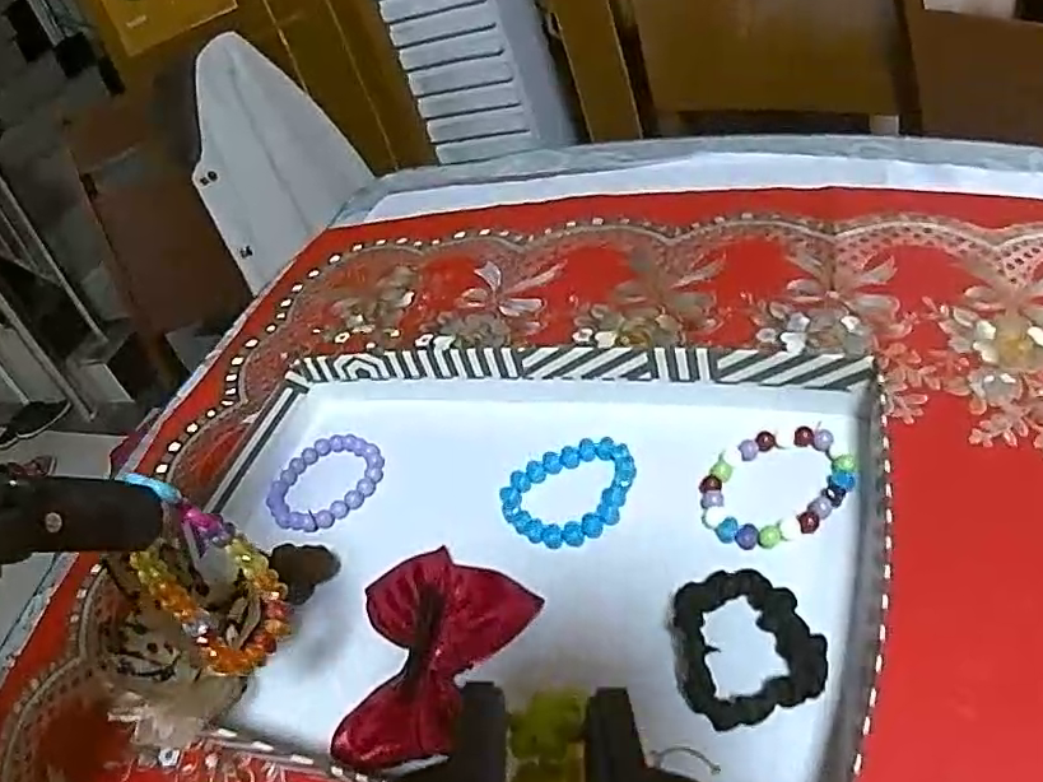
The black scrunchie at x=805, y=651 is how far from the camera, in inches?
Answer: 10.8 in.
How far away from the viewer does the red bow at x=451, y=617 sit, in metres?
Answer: That's 0.320 m.
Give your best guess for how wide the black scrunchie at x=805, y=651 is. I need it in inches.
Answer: Around 2.0 in, I'd say.
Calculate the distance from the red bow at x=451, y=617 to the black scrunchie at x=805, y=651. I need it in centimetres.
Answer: 14.3 cm or so.
